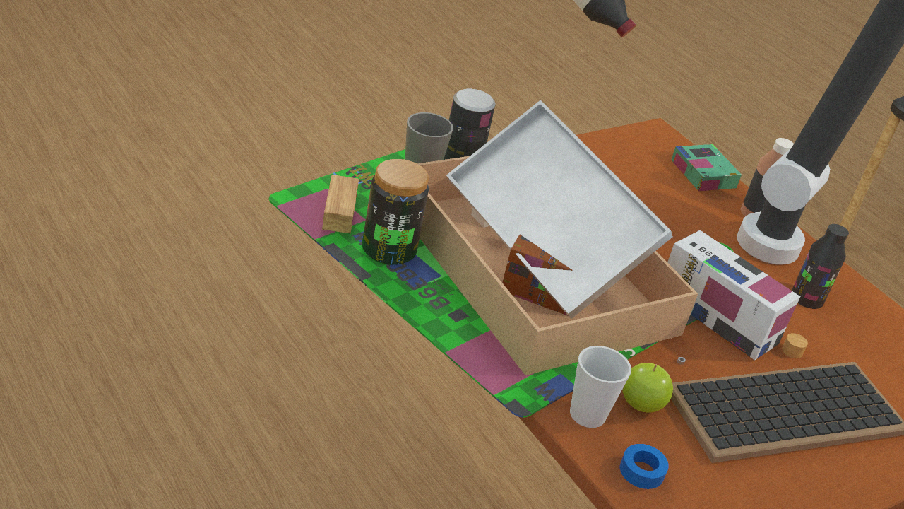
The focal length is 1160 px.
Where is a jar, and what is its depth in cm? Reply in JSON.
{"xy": [395, 211], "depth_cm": 155.4}
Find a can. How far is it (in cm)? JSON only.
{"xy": [470, 122], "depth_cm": 177.4}
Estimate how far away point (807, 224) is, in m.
3.278
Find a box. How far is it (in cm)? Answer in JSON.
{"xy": [705, 167], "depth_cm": 193.2}
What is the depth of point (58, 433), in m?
2.202
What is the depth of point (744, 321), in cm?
157.7
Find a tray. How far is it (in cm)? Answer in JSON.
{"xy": [559, 206], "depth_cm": 159.2}
